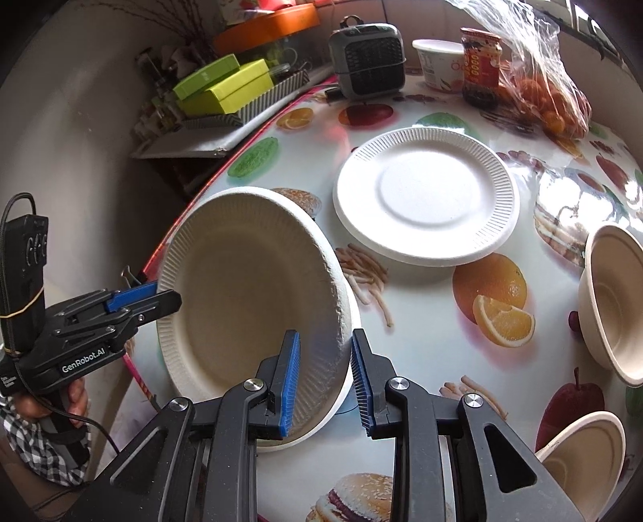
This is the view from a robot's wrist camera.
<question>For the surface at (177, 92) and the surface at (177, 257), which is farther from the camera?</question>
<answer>surface at (177, 92)</answer>
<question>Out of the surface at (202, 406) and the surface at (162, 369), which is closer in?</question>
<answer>surface at (202, 406)</answer>
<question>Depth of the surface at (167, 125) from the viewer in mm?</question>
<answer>627</answer>
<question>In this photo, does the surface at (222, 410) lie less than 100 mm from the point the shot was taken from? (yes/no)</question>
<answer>yes</answer>
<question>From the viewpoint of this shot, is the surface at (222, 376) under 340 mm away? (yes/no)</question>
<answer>yes</answer>
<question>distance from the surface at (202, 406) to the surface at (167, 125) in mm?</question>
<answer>933</answer>
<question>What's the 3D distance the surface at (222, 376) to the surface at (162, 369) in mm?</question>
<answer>100</answer>
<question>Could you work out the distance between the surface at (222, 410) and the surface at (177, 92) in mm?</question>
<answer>569</answer>
